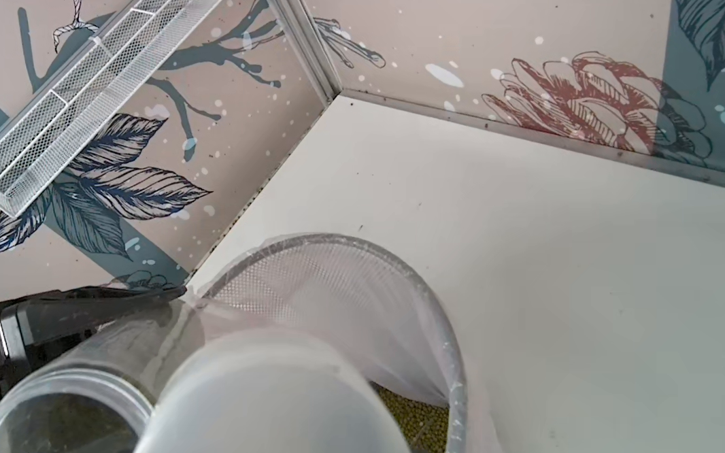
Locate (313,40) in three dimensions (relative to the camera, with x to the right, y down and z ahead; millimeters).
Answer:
(-100, -334, 869)

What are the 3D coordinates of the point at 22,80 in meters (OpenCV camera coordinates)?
(-0.470, -0.189, 0.545)

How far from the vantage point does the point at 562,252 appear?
0.595 meters

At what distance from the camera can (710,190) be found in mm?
581

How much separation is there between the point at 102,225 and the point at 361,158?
0.453 m

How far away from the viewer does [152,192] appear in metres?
0.749

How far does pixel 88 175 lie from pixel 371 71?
1.731ft

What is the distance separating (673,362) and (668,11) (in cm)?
31.6

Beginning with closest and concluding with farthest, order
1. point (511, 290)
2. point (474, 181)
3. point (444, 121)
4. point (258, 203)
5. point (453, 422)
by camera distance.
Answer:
1. point (453, 422)
2. point (511, 290)
3. point (474, 181)
4. point (444, 121)
5. point (258, 203)

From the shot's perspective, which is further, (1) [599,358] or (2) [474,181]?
(2) [474,181]

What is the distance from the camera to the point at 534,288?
0.582 meters

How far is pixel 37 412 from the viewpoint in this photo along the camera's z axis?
0.357 feet

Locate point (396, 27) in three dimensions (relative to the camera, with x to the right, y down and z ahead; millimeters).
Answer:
(47, -293, 740)

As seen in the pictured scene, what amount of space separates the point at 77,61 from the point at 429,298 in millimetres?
566

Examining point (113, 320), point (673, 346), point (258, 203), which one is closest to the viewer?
point (113, 320)

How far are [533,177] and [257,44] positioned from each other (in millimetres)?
505

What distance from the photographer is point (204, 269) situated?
0.787 meters

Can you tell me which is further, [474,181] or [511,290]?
[474,181]

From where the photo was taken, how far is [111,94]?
56.7 cm

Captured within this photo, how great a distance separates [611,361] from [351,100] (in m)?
0.574

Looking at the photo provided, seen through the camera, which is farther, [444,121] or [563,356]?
[444,121]

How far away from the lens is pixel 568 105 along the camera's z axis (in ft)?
2.200

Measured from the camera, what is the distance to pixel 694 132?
0.601 metres
